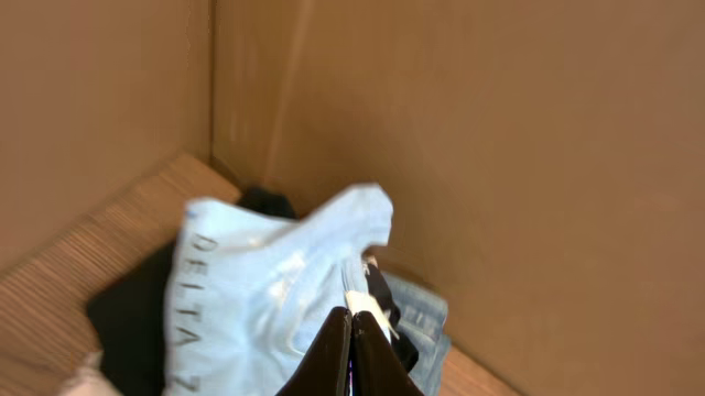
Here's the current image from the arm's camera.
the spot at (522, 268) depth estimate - 0.317 m.
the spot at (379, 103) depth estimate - 0.284 m.
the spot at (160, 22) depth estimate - 0.316 m.
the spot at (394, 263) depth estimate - 0.412 m.
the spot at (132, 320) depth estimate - 0.274 m.
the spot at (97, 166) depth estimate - 0.363 m.
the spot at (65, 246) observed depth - 0.374 m.
